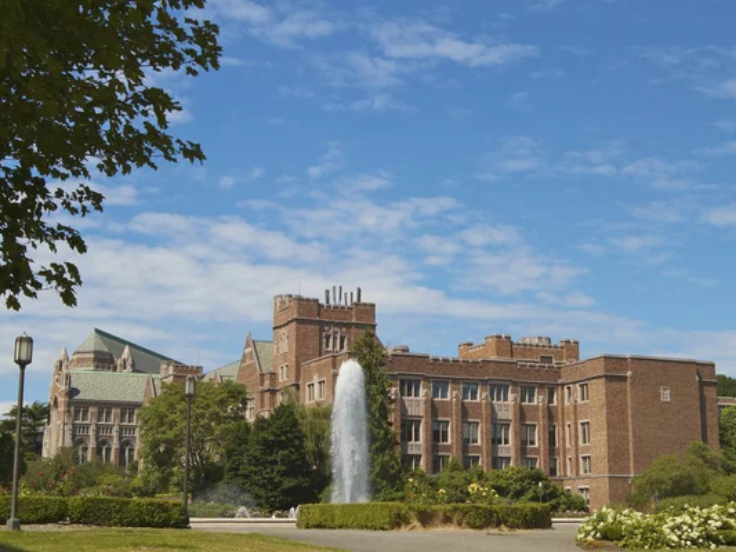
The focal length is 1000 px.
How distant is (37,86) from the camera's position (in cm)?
869

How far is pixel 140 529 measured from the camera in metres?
24.2

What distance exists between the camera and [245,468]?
2348 inches

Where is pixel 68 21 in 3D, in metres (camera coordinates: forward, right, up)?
(9.58, -2.86, 2.43)

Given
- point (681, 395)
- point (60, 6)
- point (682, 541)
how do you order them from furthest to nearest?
point (681, 395)
point (682, 541)
point (60, 6)

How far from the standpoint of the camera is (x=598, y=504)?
68467 millimetres

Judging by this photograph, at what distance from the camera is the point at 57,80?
8.98 metres

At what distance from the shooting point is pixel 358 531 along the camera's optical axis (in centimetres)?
2847

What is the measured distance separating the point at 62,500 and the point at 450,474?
41586 millimetres

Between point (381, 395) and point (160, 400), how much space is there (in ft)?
62.4

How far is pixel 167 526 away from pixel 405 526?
7869 millimetres

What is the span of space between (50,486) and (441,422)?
39971mm

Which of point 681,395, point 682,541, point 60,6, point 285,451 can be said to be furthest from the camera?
point 681,395

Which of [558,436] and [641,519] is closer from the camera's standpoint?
[641,519]

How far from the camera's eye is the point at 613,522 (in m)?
24.2

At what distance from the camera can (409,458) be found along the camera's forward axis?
226ft

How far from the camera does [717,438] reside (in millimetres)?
72760

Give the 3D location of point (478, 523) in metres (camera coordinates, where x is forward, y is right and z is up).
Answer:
(31.43, 3.46, -7.77)

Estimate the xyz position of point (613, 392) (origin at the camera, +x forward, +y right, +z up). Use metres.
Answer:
(70.09, 17.19, -8.16)

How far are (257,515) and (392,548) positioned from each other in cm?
2861

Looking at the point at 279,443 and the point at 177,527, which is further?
the point at 279,443

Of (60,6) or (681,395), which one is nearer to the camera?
(60,6)

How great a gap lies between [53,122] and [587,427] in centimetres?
6647
